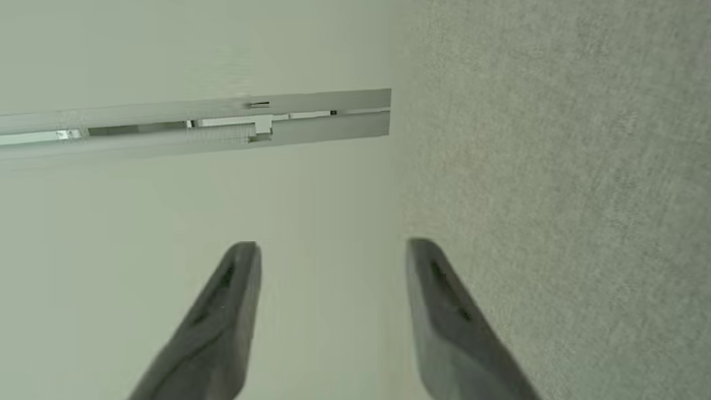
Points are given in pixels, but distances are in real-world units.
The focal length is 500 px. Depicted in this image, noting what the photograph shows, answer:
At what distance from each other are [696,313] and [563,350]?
2.72 inches

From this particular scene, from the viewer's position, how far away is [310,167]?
0.813 metres

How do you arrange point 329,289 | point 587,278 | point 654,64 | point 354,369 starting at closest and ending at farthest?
point 654,64
point 587,278
point 329,289
point 354,369

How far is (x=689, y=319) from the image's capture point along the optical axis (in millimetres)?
151

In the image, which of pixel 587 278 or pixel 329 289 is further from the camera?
pixel 329 289

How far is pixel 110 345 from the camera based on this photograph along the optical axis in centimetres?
89.7

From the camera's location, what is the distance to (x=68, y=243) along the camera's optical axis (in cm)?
78.1

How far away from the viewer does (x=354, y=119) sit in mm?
786

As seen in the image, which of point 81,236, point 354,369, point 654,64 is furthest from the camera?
point 354,369

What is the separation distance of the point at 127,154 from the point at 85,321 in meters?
0.342

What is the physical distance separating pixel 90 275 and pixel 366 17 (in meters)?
0.613

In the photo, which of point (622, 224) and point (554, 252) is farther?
point (554, 252)

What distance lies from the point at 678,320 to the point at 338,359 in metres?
0.942

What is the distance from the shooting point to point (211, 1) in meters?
0.671

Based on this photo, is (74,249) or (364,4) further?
(74,249)

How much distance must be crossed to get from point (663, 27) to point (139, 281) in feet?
2.836

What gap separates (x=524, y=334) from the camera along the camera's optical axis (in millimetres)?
237

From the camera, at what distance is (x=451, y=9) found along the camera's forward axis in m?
0.300

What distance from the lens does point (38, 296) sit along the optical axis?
2.677 ft

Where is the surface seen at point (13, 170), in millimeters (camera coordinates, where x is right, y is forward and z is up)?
(-495, 689, 43)

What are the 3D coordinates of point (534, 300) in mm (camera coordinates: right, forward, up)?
(79, 227, -45)

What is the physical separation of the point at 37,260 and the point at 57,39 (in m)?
0.361

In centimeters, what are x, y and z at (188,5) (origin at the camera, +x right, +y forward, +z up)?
(-22.4, 66.7, 26.2)
